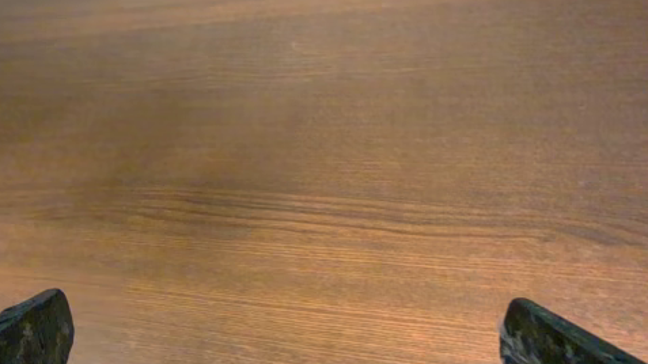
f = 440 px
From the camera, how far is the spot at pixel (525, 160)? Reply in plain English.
About 40.1 centimeters from the camera.
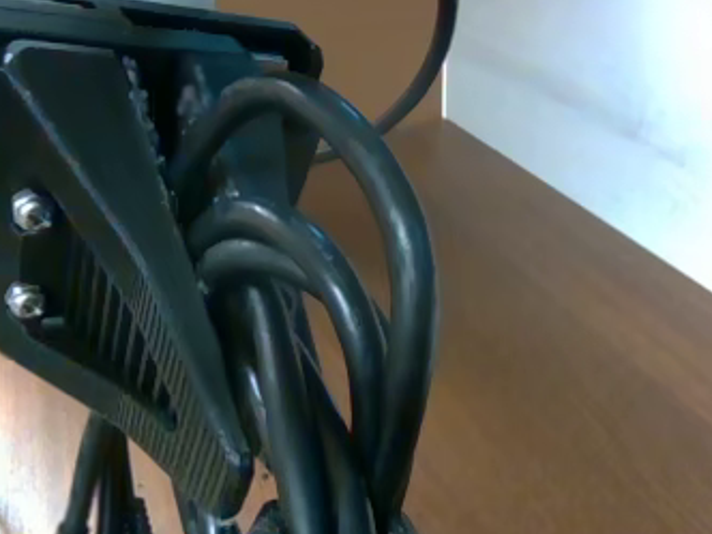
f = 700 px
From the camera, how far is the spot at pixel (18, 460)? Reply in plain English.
About 59.2 centimeters from the camera.
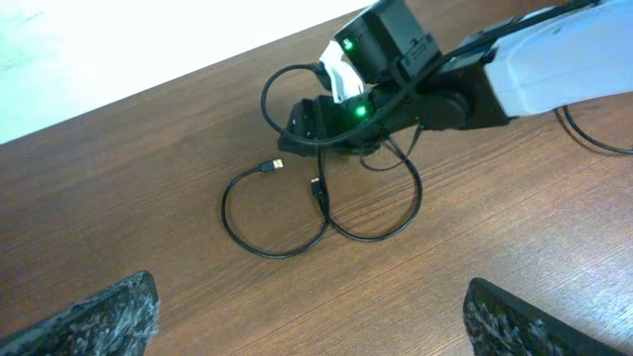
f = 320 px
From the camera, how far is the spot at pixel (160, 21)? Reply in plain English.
About 51.4 centimeters from the camera.
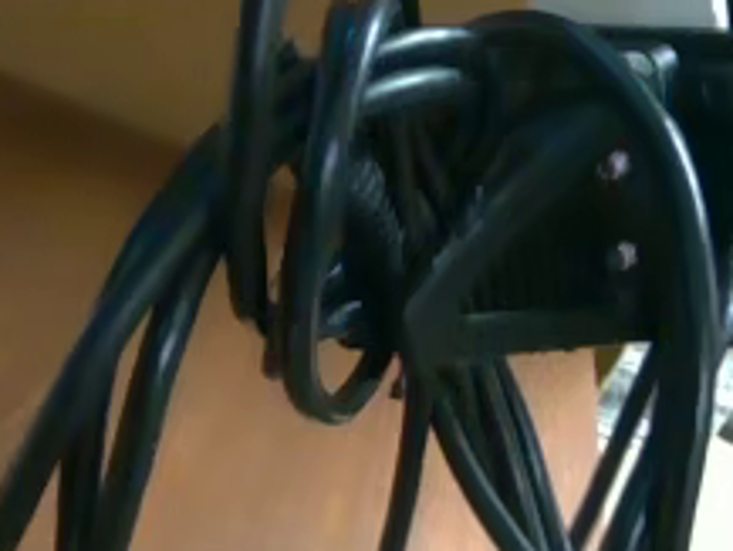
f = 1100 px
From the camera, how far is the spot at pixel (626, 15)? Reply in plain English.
About 26.4 centimeters from the camera.
